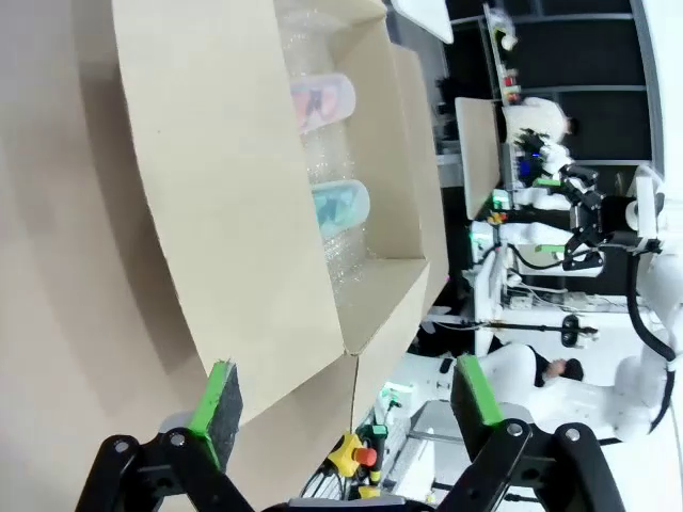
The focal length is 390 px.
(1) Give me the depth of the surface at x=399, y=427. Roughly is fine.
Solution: Roughly 1.13 meters
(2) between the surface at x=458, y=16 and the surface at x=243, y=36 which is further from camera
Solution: The surface at x=458, y=16
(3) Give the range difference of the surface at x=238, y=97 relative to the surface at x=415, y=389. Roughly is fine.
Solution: Roughly -0.71 meters
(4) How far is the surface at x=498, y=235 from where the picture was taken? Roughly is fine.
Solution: Roughly 1.91 meters
